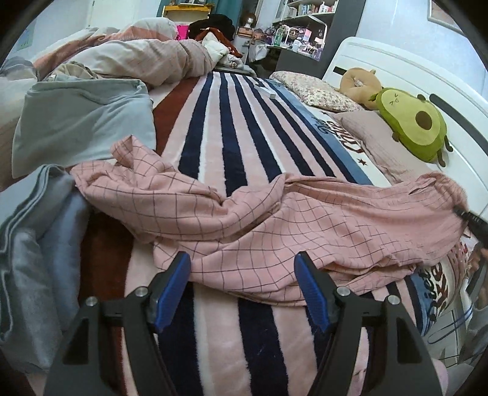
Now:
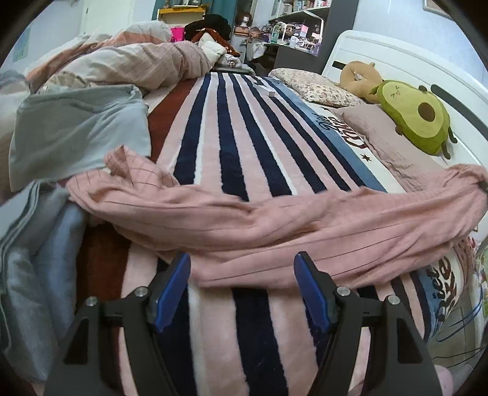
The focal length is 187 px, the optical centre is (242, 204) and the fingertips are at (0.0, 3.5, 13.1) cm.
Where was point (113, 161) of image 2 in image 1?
[120, 151]
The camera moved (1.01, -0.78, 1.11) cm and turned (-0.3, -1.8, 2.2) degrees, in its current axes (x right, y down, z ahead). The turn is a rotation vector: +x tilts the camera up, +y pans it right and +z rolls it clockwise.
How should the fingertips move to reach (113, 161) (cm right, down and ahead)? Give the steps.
Same point in image 1: (120, 151)
Lens distortion: too large to triangulate
Estimated depth: about 18.6 cm
Right of the camera: about -15.9 cm
Down from the camera: about -5.3 cm
From the fingertips = (right, down, depth) - fingertips = (-15.9, -5.3, 18.6) - (0.0, 3.5, 13.1) = (-15.9, -8.8, 5.5) cm
Between the fingers? no
